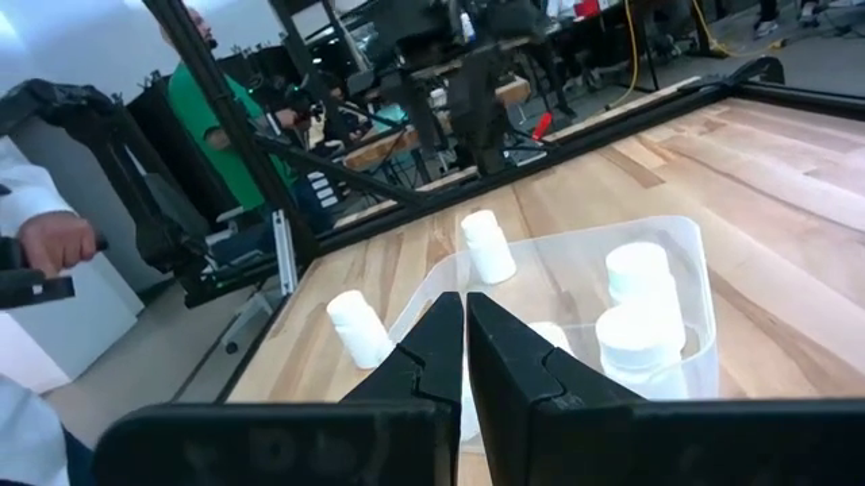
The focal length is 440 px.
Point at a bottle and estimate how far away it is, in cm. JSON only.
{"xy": [358, 326], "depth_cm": 41.5}
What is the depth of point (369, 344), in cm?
42.2
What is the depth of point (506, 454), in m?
0.074
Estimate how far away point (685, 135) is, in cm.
60.9
